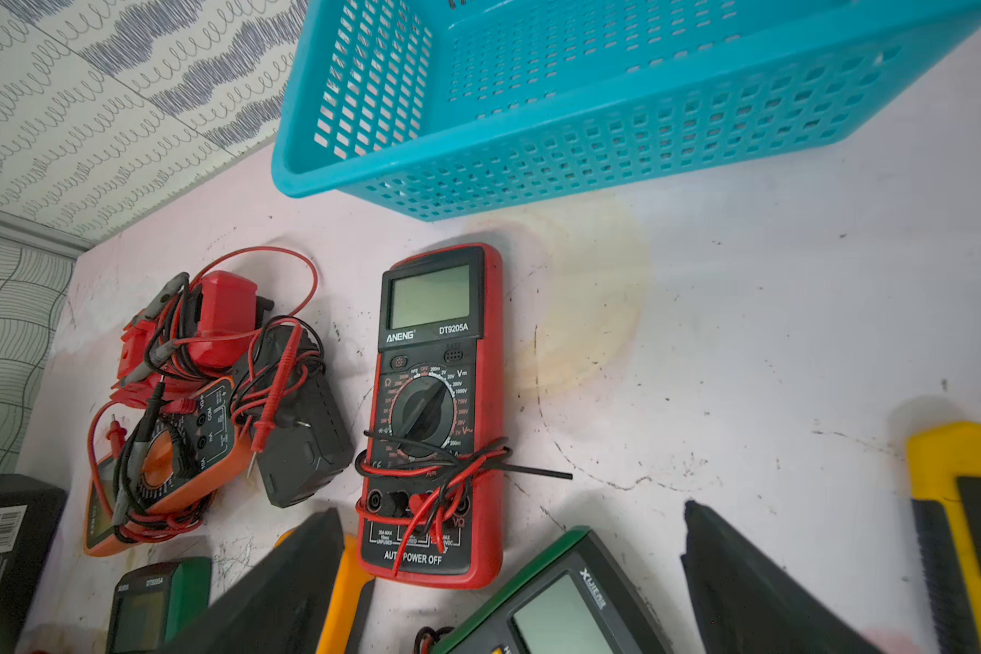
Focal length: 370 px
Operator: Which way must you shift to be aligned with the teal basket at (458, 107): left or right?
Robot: left
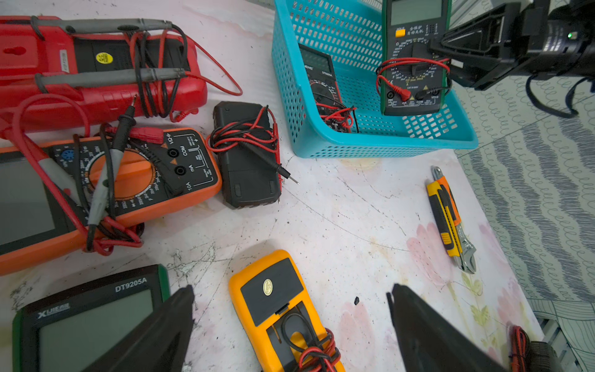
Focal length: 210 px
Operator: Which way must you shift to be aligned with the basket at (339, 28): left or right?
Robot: right
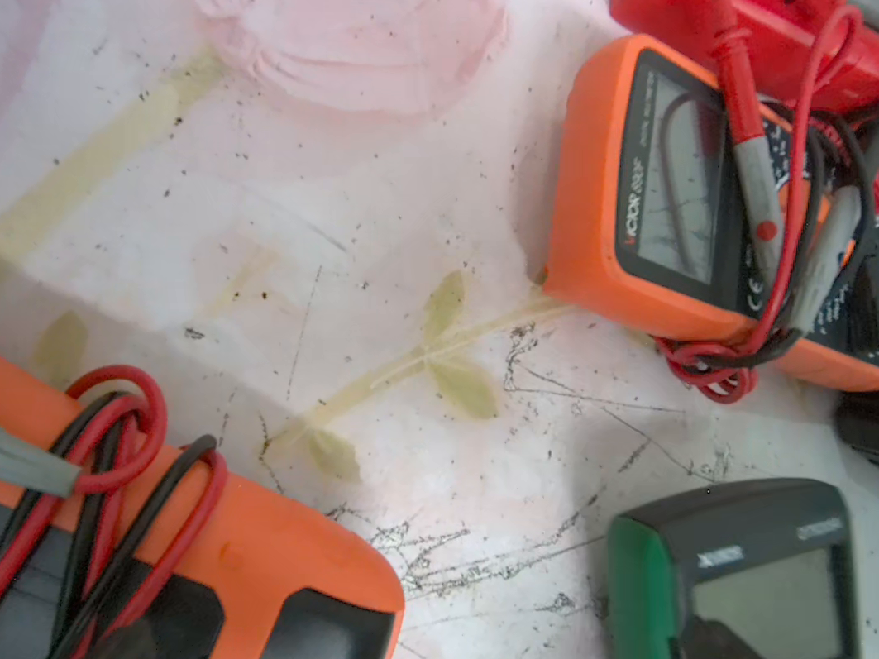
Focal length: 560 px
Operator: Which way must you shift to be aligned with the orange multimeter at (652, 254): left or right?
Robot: right
